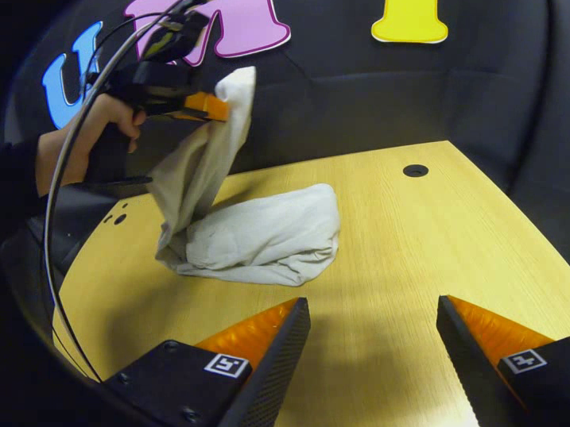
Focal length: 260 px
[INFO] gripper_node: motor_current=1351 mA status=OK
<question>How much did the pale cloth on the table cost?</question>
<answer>Can't tell from the photo.</answer>
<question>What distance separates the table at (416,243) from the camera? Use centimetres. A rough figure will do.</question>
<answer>approximately 33 centimeters</answer>
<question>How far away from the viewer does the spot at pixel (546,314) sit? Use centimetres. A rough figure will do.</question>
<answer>approximately 15 centimeters</answer>
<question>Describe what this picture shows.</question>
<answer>A hand-held gripper on the left is holding up part of a pale cloth on a light wooden table, with another gripper's black and orange fingers in the foreground and colourful letter shapes on a dark backdrop behind.</answer>
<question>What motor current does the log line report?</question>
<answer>1351 mA</answer>
